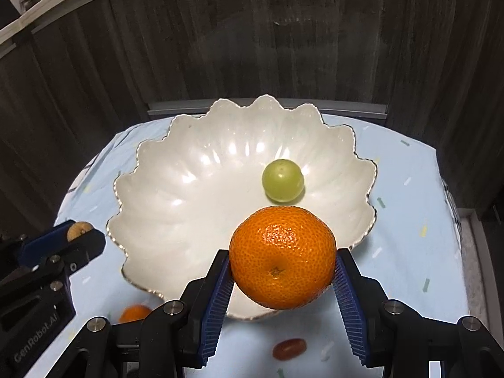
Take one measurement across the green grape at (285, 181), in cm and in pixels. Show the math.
Real size: about 4.8 cm
Edge pixels: (261, 181), (304, 181)
Size in pixels = 304 - 261 = 43 px
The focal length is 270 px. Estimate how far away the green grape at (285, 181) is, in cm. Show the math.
Depth = focal length * real size / size in pixels = 270 * 4.8 / 43 = 30.1 cm
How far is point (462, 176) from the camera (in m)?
0.645
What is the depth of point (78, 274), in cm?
26.2
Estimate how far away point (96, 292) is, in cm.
24.7
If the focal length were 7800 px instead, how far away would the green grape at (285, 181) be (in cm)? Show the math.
Depth = focal length * real size / size in pixels = 7800 * 4.8 / 43 = 870.7 cm
